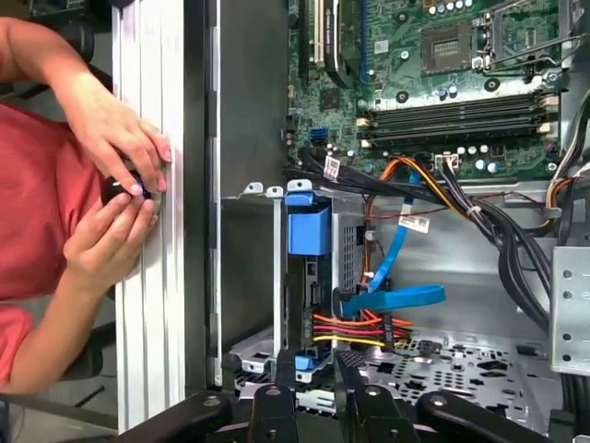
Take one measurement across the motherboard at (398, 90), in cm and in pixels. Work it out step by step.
Actual size ≈ 24.5 cm
Edges: (288, 90), (560, 90)
Apparent size = 560 - 288 = 272 px
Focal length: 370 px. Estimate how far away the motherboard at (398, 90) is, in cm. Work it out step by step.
Distance from the camera = focal length * actual size / apparent size = 370 * 24.5 / 272 = 33.3 cm
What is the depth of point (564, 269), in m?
0.17
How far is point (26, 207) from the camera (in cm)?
59.8
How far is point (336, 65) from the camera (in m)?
0.30
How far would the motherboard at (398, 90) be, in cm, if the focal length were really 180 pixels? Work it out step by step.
Distance from the camera = focal length * actual size / apparent size = 180 * 24.5 / 272 = 16.2 cm
